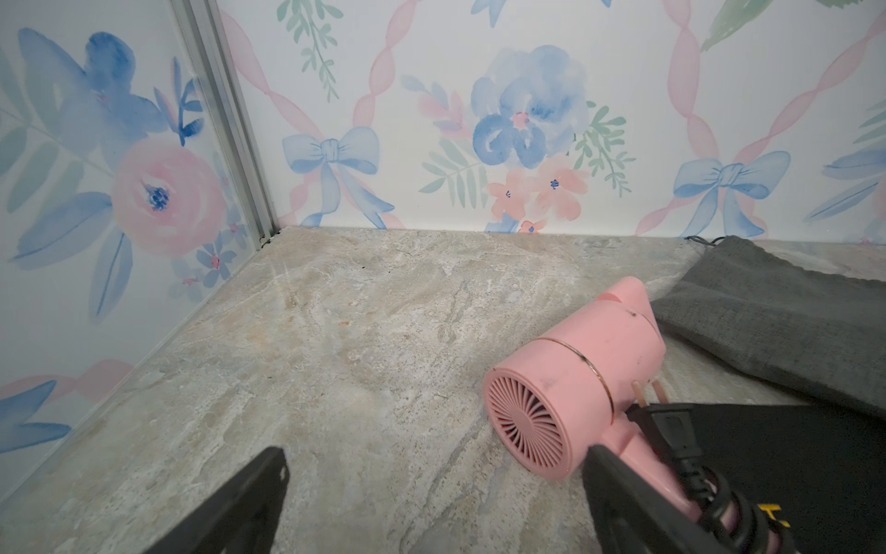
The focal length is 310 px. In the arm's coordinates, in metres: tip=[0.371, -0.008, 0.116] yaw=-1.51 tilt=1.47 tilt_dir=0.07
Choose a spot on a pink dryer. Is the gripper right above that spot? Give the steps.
Pink dryer: at (575, 384)
Going straight down, the gripper lands: below the picture
Gap right in the picture ≈ 0.076 m
Gap up in the picture ≈ 0.062 m
Picture right, in the arm's axes = (cos(yaw), sin(yaw)) = (cos(-1.51), sin(-1.51)) = (0.061, -0.998)
Picture up, in the arm's axes = (-sin(yaw), cos(yaw)) = (0.998, 0.061)
Move = gap right * picture right + gap up * picture up = 0.076 * (0.061, -0.998) + 0.062 * (0.998, 0.061) = (0.067, -0.072) m
Target = tip + move = (0.371, -0.008) + (0.067, -0.072) = (0.438, -0.080) m
Distance to move = sqrt(0.067^2 + (-0.072)^2) = 0.098 m
Lined up (within 0.02 m)? 0.098 >= 0.02, so no
